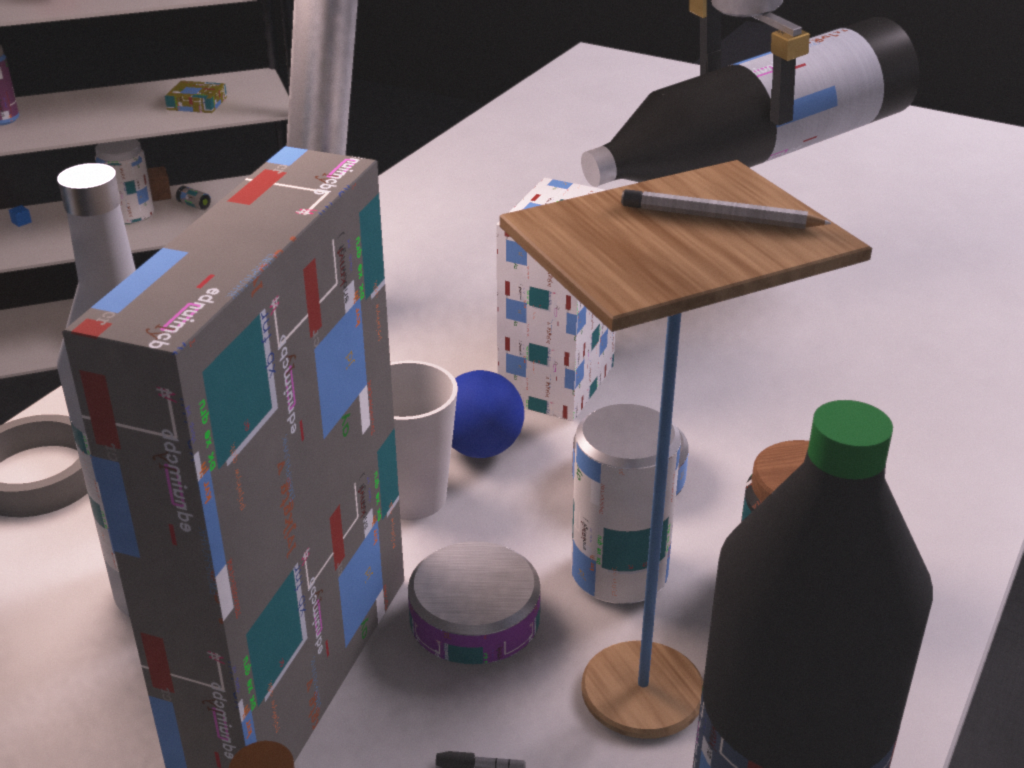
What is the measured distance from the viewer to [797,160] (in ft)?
4.652

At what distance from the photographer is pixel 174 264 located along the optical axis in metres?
0.591

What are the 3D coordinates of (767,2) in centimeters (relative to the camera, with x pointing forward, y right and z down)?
(100.7, 20.3, -30.3)

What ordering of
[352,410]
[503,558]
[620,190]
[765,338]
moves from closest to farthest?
[620,190] < [352,410] < [503,558] < [765,338]

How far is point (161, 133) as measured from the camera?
2185 mm

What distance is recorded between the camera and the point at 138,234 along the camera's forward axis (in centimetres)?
233.3

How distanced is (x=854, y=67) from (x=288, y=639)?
2.299ft

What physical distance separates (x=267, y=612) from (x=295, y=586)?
0.031 meters

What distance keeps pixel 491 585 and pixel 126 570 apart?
0.852 feet

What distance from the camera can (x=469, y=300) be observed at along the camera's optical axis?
1.167 m

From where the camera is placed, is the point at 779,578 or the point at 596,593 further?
the point at 596,593

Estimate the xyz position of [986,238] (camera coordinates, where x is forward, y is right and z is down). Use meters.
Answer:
(1.267, 0.473, -0.145)

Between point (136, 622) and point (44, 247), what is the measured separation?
1813 millimetres

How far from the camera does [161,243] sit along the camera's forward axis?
2.304m

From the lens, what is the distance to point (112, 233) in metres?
0.699

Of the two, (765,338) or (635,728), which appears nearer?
(635,728)

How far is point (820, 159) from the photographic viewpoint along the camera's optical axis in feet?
4.659
